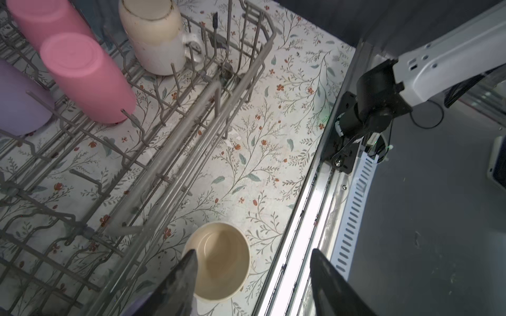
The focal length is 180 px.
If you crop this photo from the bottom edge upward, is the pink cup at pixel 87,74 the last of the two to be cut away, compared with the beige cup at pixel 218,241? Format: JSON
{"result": "yes"}

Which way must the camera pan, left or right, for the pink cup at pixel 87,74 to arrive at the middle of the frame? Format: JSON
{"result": "left"}

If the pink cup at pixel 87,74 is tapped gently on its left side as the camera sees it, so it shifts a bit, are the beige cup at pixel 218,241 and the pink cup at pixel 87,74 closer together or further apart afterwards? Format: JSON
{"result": "closer together"}

